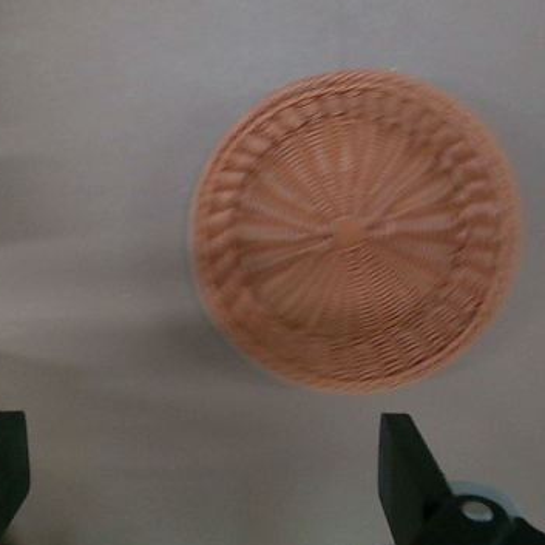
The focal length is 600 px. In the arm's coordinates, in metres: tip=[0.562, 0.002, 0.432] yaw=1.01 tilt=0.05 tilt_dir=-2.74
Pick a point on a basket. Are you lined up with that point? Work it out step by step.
Basket: pixel (357, 221)
Where the gripper would land: (257, 226)
Offset right in the image: about 0.096 m
Offset up in the image: about 0.005 m
Image right, in the arm's axes = (cos(yaw), sin(yaw)) = (cos(1.01), sin(1.01)) = (0.532, 0.847)
Image up, in the arm's axes = (-sin(yaw), cos(yaw)) = (-0.847, 0.532)
Move = offset right * image right + offset up * image up = 0.096 * (0.532, 0.847) + 0.005 * (-0.847, 0.532) = (0.047, 0.084) m
New position = tip + move = (0.562, 0.002) + (0.047, 0.084) = (0.609, 0.086) m
Distance to move = sqrt(0.047^2 + 0.084^2) = 0.096 m
Lined up (within 0.02 m)? 0.096 >= 0.02, so no
